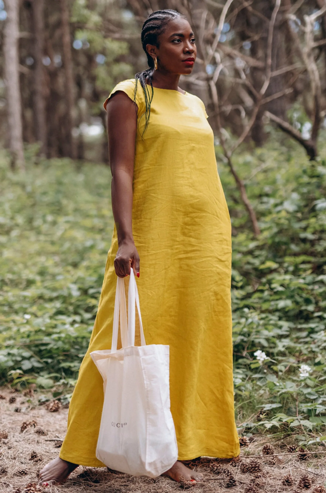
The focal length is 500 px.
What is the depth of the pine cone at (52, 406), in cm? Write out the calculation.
Opposite edges: (45, 405), (61, 405)
Real span ≈ 10.0 cm
Span in the image = 61 - 45 = 16 px
Distance from the camera = focal length * real span / span in the image = 500 * 10.0 / 16 = 312.5 cm
